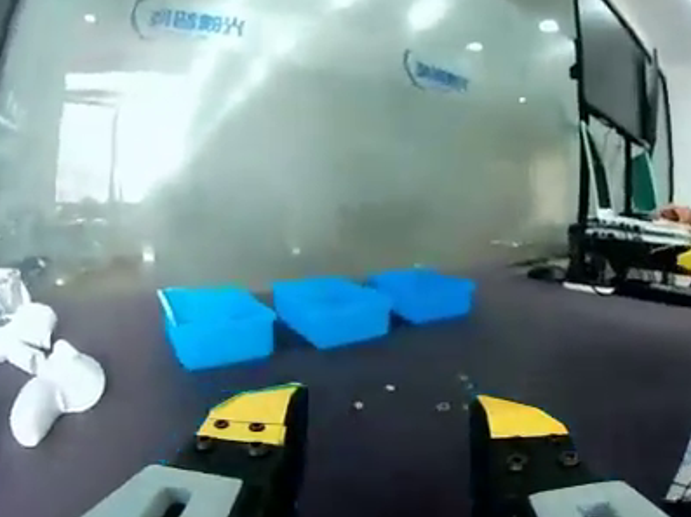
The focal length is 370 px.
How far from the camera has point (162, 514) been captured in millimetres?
53

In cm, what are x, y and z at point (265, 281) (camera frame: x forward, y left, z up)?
(74.2, 16.3, -4.6)

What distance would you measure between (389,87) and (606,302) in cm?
67.5

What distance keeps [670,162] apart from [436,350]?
3.78 meters

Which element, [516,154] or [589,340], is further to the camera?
[516,154]

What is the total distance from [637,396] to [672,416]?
0.167 ft

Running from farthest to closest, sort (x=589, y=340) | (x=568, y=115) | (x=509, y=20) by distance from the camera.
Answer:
(x=568, y=115) → (x=509, y=20) → (x=589, y=340)

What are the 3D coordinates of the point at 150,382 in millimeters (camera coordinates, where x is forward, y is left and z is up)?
(330, 204, -128)

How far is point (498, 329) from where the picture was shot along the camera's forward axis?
1.614 ft

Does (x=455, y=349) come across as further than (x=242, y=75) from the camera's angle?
No

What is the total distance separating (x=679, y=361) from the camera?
29.9cm

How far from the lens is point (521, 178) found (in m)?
1.12

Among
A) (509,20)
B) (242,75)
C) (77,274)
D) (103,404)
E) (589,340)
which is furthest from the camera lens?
(509,20)

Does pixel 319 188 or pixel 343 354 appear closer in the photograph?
pixel 343 354

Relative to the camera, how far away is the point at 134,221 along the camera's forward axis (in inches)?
23.42

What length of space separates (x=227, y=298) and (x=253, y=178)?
0.28m

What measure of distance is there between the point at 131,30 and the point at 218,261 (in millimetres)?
485

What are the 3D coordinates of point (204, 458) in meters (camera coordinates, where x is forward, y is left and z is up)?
(0.070, 0.033, -0.045)

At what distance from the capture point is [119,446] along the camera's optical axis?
0.22m

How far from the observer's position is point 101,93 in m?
0.51

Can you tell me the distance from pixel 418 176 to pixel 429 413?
696mm

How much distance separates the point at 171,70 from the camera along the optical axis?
1.870 feet

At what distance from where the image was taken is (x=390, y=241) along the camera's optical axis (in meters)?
0.88
